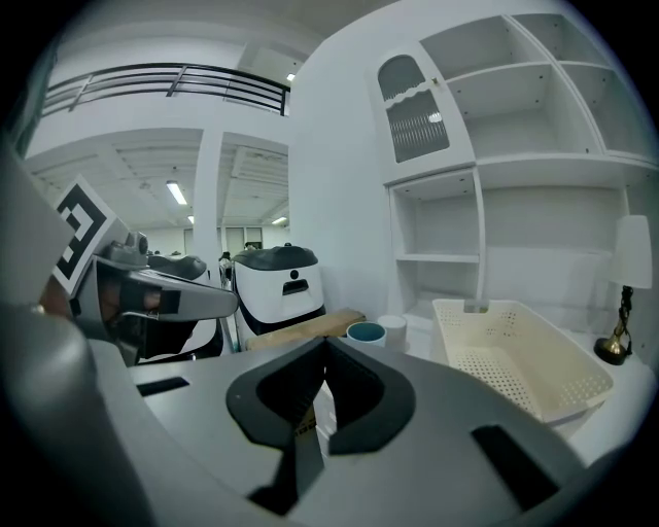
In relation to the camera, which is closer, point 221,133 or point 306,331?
point 306,331

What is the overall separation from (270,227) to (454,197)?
17.761 ft

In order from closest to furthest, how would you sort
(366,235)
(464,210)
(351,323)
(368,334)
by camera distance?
(368,334) < (464,210) < (351,323) < (366,235)

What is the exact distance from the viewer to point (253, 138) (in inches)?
54.75

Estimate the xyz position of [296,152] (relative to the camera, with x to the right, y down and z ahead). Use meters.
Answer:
(-0.380, -1.215, 1.505)

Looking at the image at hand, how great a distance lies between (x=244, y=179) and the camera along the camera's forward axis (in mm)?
2545

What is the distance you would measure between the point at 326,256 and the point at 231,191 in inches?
129.19

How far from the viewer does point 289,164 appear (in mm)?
1635

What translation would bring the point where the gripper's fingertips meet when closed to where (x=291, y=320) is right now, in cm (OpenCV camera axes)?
(-21.3, 28.4, 74.2)

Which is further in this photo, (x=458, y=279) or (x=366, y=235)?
(x=366, y=235)

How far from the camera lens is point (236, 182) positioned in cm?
259.4

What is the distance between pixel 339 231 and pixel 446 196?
707 mm

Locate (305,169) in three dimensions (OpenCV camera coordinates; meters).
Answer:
(-0.243, -0.903, 1.377)

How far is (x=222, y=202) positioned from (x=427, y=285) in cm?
468.0

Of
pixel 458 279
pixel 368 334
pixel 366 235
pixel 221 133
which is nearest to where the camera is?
pixel 368 334

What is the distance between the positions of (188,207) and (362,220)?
4.919m

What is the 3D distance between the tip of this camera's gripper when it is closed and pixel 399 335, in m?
0.332

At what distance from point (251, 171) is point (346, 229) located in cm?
252.0

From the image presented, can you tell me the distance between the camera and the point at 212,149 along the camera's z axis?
1123 millimetres

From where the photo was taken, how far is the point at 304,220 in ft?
4.785

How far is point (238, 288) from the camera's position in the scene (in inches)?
33.61

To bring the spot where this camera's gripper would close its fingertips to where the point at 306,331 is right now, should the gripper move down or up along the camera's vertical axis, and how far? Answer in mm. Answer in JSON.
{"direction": "down", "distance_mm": 269}

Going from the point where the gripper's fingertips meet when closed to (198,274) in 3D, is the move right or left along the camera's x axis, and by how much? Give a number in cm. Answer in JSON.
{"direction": "left", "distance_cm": 59.3}

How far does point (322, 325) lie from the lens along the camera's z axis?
733 millimetres

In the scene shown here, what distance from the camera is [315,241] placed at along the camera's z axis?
1335 mm

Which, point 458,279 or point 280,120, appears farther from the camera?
point 280,120

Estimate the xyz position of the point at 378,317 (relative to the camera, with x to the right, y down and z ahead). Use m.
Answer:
(0.289, 0.334, 0.884)
